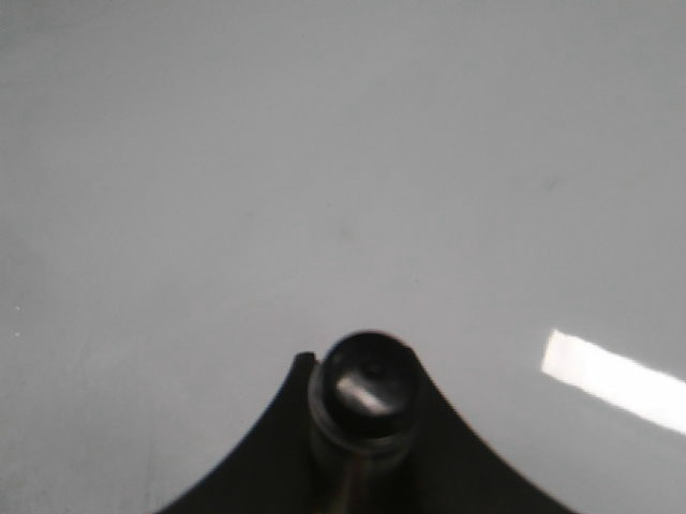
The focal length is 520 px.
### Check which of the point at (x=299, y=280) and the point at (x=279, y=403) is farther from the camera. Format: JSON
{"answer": "point at (x=299, y=280)"}

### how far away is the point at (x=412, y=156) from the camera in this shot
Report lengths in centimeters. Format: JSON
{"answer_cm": 29.2}

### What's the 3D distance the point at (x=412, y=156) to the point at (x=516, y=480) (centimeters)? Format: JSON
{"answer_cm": 23.7}

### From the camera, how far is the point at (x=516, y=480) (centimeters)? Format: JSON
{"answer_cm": 6.9}

